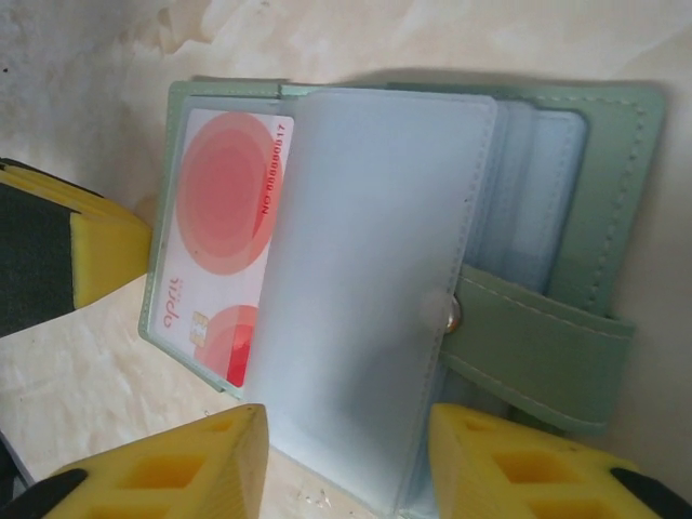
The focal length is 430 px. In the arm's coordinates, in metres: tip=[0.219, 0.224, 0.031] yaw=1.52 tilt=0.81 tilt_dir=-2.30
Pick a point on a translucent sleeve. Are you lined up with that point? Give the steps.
Translucent sleeve: pixel (368, 271)
Going straight down, the gripper lands at: (367, 416)
Error right in the image ≈ 0.000 m
Error up in the image ≈ 0.034 m
Image right, in the arm's axes = (cos(yaw), sin(yaw)) = (cos(1.52), sin(1.52)) = (0.051, 0.999)
Image up, in the arm's axes = (-sin(yaw), cos(yaw)) = (-0.999, 0.051)
Move = error right · image right + error up · image up = 0.000 · (0.051, 0.999) + 0.034 · (-0.999, 0.051) = (-0.034, 0.002) m
Goal = tip + move = (0.219, 0.224) + (-0.034, 0.002) = (0.185, 0.226) m
Length of the move = √((-0.034)² + 0.002²) = 0.034 m
Lined up (within 0.02 m)? 0.034 ≥ 0.02, so no
